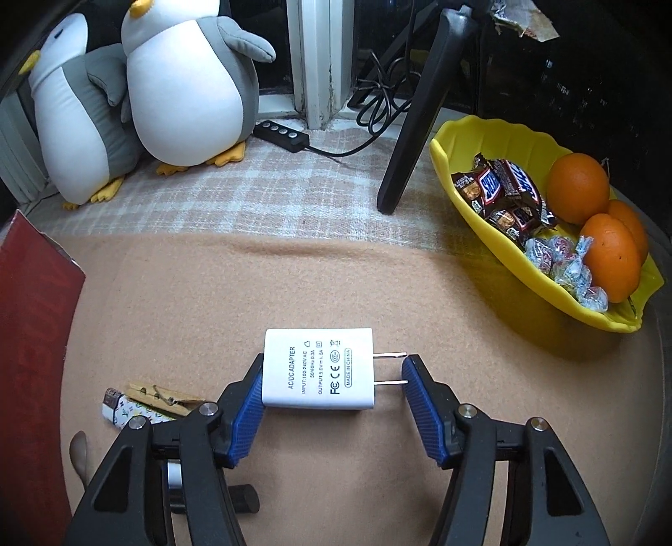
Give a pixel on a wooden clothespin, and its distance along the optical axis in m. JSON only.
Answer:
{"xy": [161, 395], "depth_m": 0.110}

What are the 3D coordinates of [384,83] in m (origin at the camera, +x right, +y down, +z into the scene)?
(0.037, -0.161, 0.150)

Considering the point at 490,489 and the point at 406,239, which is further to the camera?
the point at 406,239

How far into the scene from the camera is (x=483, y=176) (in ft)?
0.486

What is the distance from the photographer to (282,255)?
16.1 cm

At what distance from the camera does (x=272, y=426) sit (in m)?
0.118

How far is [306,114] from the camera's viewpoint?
8.84 inches

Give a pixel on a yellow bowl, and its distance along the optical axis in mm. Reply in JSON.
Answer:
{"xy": [483, 227], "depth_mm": 115}

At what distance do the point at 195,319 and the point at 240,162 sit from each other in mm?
156

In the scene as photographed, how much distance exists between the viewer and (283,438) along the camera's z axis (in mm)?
115

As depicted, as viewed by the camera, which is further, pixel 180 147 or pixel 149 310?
pixel 180 147

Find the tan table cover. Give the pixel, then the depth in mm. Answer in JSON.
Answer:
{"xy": [336, 285], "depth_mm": 153}

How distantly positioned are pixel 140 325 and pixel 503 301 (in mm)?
247

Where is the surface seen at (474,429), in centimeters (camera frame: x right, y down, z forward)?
(4.3, 4.3, 6.4)

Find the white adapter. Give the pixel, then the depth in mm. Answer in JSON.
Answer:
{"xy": [318, 368], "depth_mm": 102}

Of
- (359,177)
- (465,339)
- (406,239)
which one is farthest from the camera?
(359,177)

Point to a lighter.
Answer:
(126, 409)

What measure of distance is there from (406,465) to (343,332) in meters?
0.079

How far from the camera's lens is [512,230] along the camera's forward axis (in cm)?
14.9

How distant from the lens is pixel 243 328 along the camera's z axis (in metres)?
0.141

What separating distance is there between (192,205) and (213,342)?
126 millimetres

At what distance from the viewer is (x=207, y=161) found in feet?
0.678
